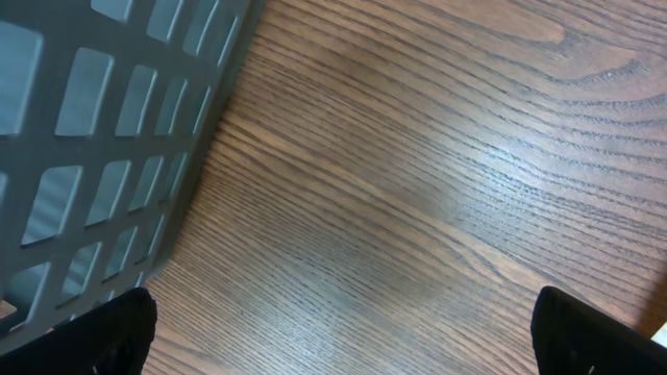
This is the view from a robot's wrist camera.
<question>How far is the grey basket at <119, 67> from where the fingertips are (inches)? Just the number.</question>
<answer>4.5</answer>
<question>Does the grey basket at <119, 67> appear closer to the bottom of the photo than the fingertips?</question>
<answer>no</answer>
